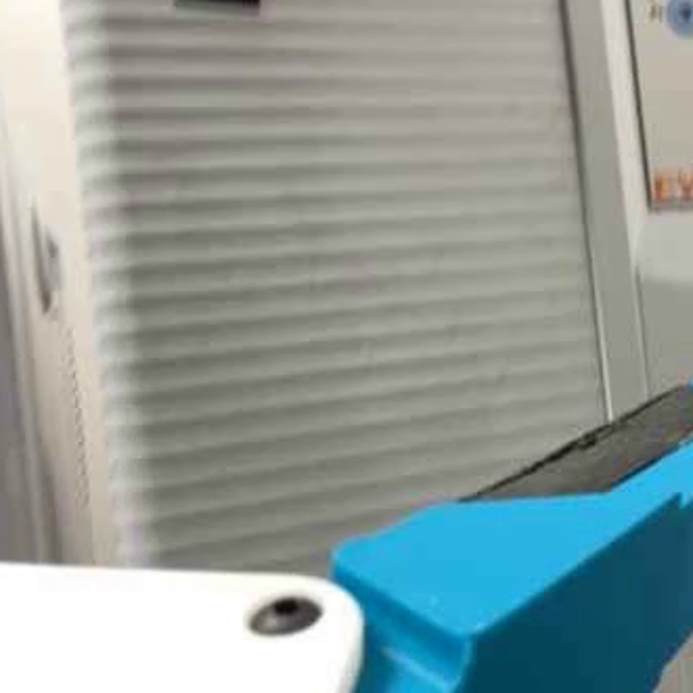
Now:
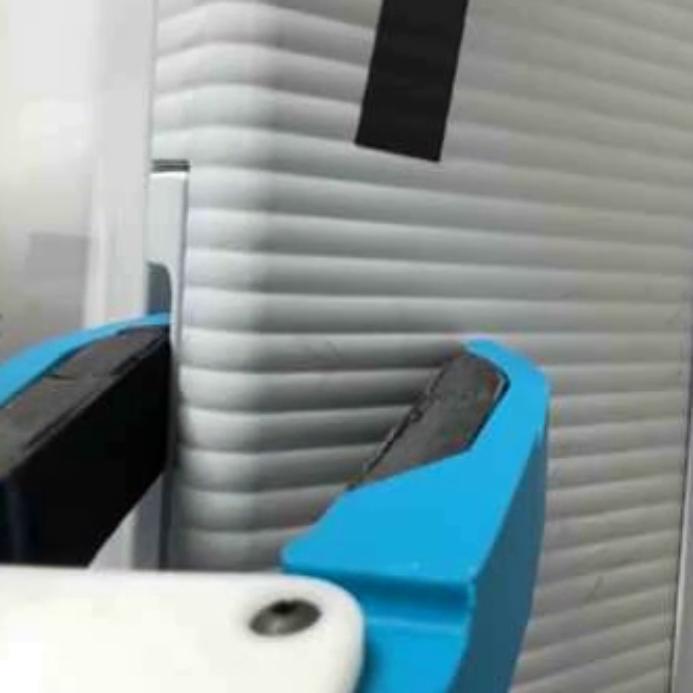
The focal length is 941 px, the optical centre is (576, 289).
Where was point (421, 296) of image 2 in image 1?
[266, 127]
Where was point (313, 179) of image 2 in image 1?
[148, 39]
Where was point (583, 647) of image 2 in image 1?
[497, 438]
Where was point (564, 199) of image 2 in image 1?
[399, 35]
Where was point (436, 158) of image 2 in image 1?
[256, 7]
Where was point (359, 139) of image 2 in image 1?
[184, 3]
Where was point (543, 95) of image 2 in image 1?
out of view
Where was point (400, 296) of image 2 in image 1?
[246, 128]
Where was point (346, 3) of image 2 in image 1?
out of view
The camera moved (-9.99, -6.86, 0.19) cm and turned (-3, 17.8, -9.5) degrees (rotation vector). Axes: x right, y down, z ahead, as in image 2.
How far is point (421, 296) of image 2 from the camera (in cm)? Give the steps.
Match in image 1: (266, 127)
Lens distortion: small
With the camera's turn undone = (266, 127) rotated by (3, -17.8, 9.5) degrees = (-70, -42)
Parallax in x = -70 - 421 = -491 px
Pixels from centre = -70 - 576 = -646 px
Depth = (focal length · move right - pixels from centre · move ahead) / parallax = (941 · (-9.99) - (-646) · 0.19) / (-491) = (-9400.59 - (-122.74)) / (-491) = -9277.85 / (-491) = 18.9 cm
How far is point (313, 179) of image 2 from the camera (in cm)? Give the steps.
Match in image 1: (148, 39)
Lens distortion: small
With the camera's turn undone = (148, 39) rotated by (3, -17.8, 9.5) degrees = (-222, -189)
Parallax in x = -222 - 313 = -535 px
Pixels from centre = -222 - 576 = -798 px
Depth = (focal length · move right - pixels from centre · move ahead) / parallax = (941 · (-9.99) - (-798) · 0.19) / (-535) = (-9400.59 - (-151.62)) / (-535) = -9248.97 / (-535) = 17.3 cm
